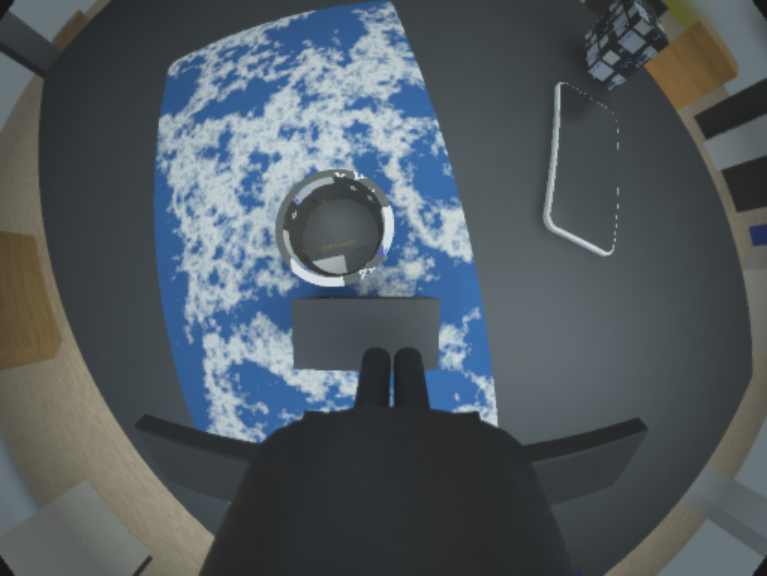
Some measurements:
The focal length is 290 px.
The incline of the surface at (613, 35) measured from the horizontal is 90°.
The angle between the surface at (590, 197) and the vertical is 90°.
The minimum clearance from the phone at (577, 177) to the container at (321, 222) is 4.4 inches.
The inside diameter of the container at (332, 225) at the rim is 2.1 inches.
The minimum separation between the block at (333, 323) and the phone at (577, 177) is 4.0 inches.
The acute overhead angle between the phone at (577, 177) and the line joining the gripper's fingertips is 73°.
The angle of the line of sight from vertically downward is 1°.
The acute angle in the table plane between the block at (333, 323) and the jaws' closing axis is 0°.
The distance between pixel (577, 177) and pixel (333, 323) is 8.0 inches.
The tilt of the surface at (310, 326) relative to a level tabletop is 0°.
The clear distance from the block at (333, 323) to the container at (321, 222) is 0.2 inches.
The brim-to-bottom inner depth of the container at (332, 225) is 1.1 inches.
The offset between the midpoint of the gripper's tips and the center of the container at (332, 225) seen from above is 2.6 inches.
